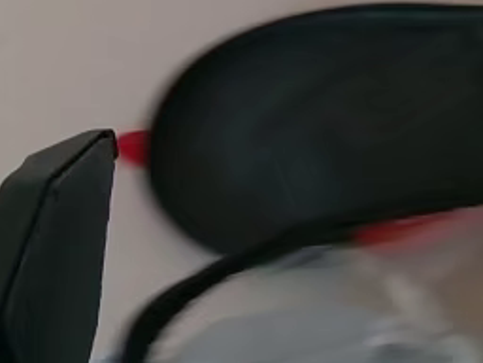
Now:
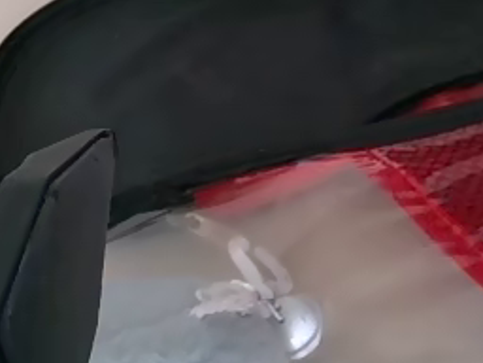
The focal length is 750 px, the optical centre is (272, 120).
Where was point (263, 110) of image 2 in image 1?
[421, 157]
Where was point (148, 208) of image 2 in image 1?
[311, 243]
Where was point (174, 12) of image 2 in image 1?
[331, 59]
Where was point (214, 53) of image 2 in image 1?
[370, 100]
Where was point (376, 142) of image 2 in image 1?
out of view
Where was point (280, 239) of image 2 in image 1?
[441, 280]
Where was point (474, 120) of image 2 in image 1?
out of view
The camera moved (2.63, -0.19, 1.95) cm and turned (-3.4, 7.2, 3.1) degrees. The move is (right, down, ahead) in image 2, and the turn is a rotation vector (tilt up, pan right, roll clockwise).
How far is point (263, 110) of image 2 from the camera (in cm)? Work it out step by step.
Same point in image 1: (421, 157)
Lens distortion: small
With the camera's turn undone = (421, 157) rotated by (3.4, -7.2, -3.1) degrees = (325, 107)
Disparity in x = 325 - 263 = 62 px
Pixels from centre = 325 - 272 = 53 px
Depth = (focal length * move right - pixels from centre * move ahead) / disparity = (750 * 2.63 - 53 * 1.95) / 62 = (1972.5 - 103.35) / 62 = 1869.15 / 62 = 30.1 cm
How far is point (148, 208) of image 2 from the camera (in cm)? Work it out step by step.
Same point in image 1: (311, 243)
Lens distortion: small
With the camera's turn undone = (311, 243) rotated by (3.4, -7.2, -3.1) degrees = (222, 198)
Disparity in x = 222 - 148 = 74 px
Pixels from centre = 222 - 272 = -50 px
Depth = (focal length * move right - pixels from centre * move ahead) / disparity = (750 * 2.63 - (-50) * 1.95) / 74 = (1972.5 - (-97.5)) / 74 = 2070 / 74 = 28.0 cm
